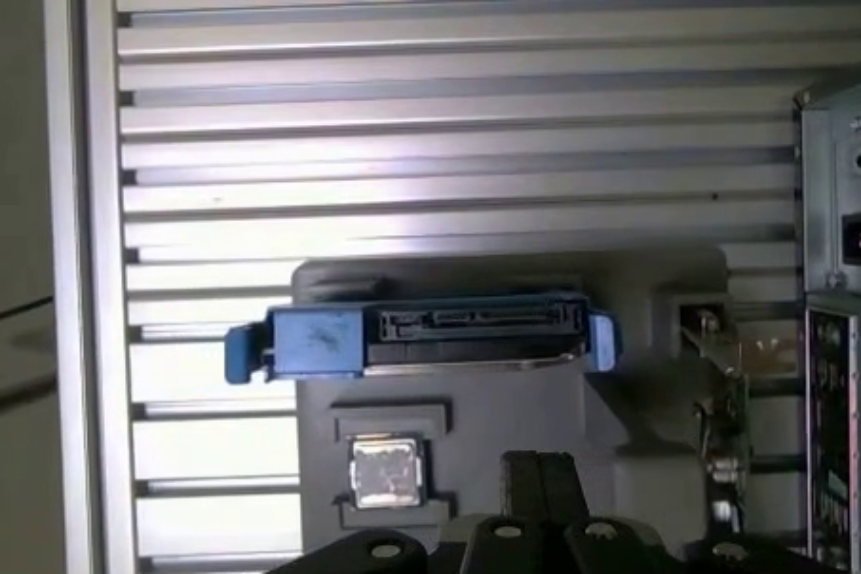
How broad is the processor chip in millimeters? Roughly is fine. Don't use digits.
Thirty-five millimetres
